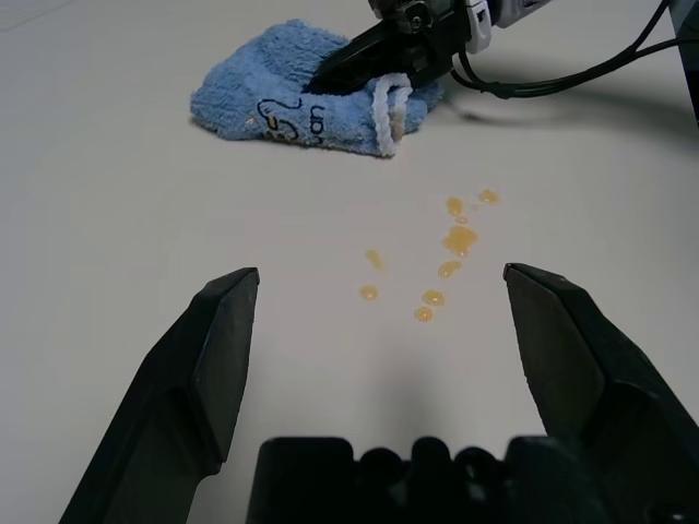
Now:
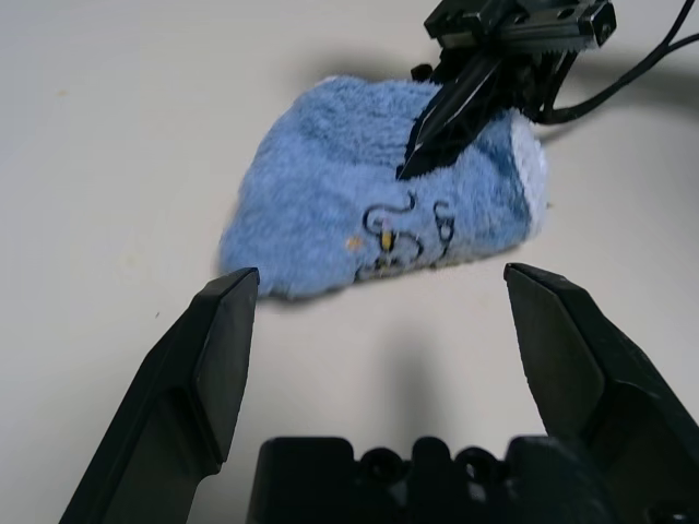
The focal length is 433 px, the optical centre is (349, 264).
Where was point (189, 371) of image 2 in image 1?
on the gripper
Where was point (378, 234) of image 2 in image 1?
moved
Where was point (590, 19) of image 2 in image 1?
moved
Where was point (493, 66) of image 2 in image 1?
moved
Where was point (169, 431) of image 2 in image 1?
on the gripper
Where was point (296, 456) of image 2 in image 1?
on the gripper
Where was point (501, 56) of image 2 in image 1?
moved
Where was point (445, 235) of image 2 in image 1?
moved
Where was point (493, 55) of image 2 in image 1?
moved
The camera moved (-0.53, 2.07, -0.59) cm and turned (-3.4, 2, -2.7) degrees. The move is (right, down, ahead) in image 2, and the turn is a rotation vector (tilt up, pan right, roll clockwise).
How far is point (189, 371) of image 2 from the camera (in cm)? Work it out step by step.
In image 1: it moves with the camera, so can't triangulate
Depth ≈ 7.6 cm
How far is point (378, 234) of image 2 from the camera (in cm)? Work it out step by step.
In image 1: it moved, so can't triangulate
Depth ≈ 18.8 cm
